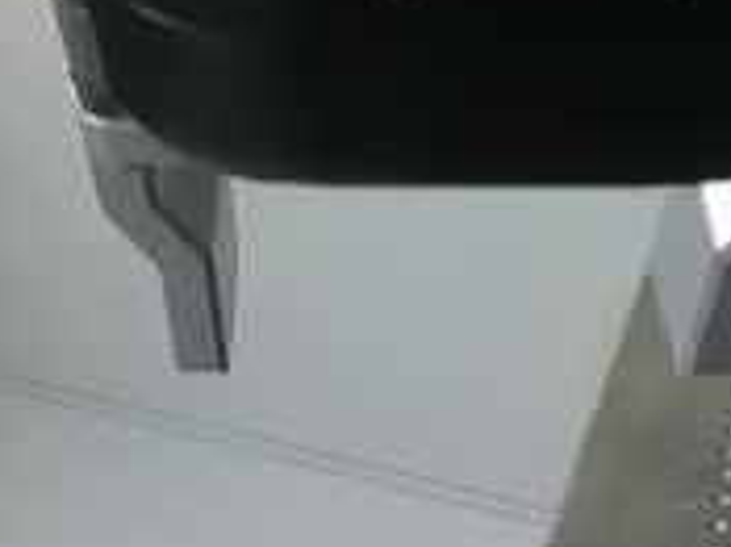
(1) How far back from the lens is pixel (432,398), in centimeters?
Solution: 160.0 centimeters.
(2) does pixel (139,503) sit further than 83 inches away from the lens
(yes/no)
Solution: No.
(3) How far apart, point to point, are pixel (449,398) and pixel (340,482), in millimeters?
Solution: 206 millimeters.
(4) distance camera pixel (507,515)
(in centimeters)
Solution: 163.5 centimeters.
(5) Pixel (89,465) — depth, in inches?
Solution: 66.2 inches.
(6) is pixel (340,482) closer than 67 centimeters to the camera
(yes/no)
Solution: No.
